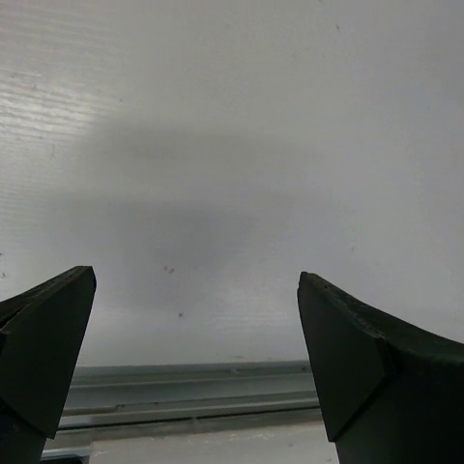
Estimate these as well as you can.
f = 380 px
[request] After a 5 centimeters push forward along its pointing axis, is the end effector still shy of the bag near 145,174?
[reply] The camera can't see the bag from here.
[request] Find a metal rail. Give the pixel, then the depth in cm.
[reply] 190,391, 33 centimeters
